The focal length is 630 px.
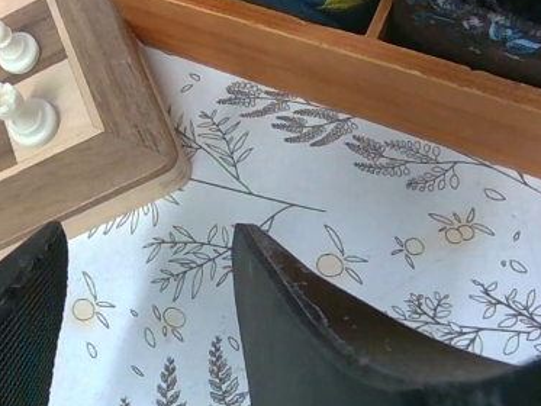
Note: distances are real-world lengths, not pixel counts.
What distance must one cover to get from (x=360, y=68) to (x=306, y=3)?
2.5cm

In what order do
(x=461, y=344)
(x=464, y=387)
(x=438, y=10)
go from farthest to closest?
(x=461, y=344), (x=438, y=10), (x=464, y=387)

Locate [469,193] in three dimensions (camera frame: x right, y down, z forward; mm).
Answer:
(64, -4, 221)

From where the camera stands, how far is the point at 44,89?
0.707 ft

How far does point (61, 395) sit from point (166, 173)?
87mm

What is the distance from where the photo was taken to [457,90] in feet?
0.590

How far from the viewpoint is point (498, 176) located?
0.726 feet

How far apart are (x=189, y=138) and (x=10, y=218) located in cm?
7.1

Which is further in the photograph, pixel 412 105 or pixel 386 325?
pixel 412 105

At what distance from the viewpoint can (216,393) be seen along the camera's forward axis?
212 millimetres

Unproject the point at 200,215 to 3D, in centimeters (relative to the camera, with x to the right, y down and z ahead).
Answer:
(-2.6, 0.4, 22.7)

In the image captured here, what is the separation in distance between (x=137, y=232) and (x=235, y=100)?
0.061 meters

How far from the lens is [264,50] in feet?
0.664

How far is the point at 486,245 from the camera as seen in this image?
21.7 cm

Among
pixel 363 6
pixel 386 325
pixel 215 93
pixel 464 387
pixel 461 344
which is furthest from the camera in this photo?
pixel 215 93

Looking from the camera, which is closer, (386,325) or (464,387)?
(464,387)

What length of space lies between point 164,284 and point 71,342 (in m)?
0.040

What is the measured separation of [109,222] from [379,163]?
9.9 cm

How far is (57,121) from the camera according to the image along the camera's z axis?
210mm

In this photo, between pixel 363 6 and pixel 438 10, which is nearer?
pixel 438 10

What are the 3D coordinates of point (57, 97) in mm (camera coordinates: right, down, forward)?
(-76, -38, 215)

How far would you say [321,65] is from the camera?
19.8 centimetres

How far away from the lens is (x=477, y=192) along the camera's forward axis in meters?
0.221
